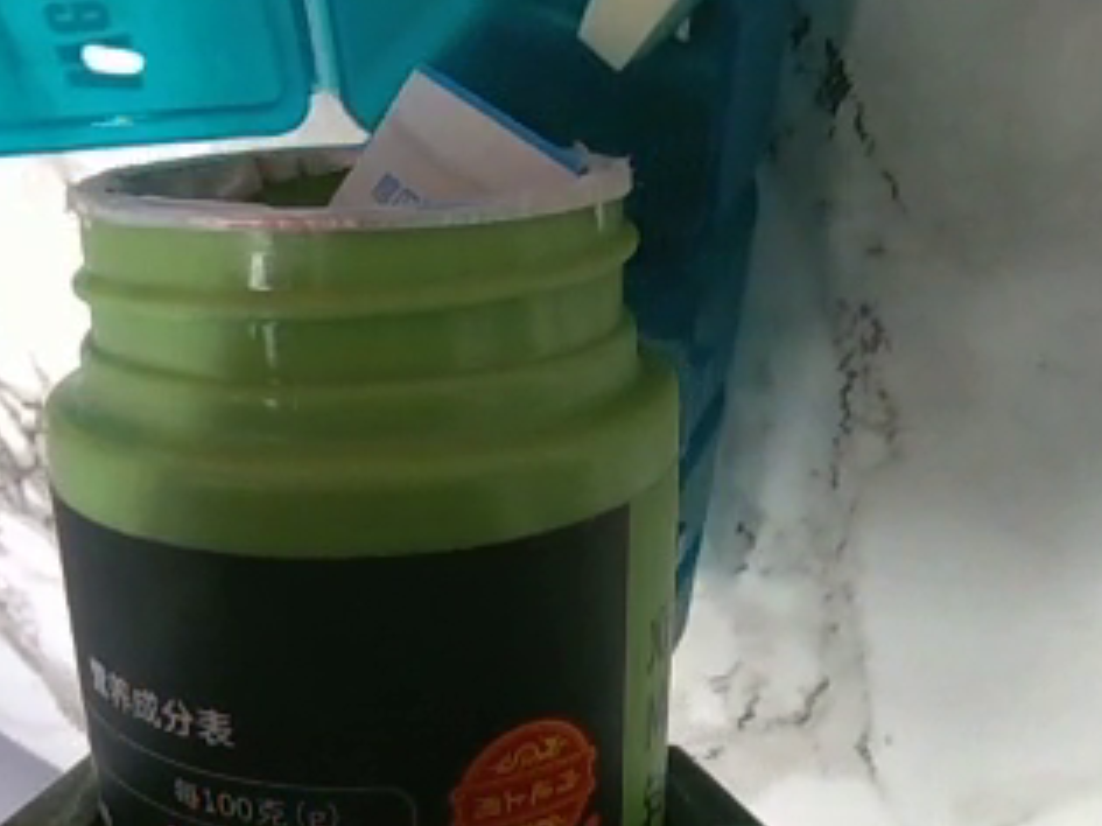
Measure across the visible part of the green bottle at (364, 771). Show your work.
Actual size ≈ 4.5 cm
Endpoints: (96, 771), (662, 771)
Size in the image = 662 - 96 = 566 px
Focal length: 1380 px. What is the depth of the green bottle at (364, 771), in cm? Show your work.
Depth = focal length * actual size / size in the image = 1380 * 4.5 / 566 = 11.0 cm
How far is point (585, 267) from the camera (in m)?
0.093
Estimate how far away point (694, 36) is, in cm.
11.2
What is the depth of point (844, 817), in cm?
23.5
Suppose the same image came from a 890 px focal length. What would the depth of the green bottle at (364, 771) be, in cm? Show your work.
Depth = focal length * actual size / size in the image = 890 * 4.5 / 566 = 7.1 cm
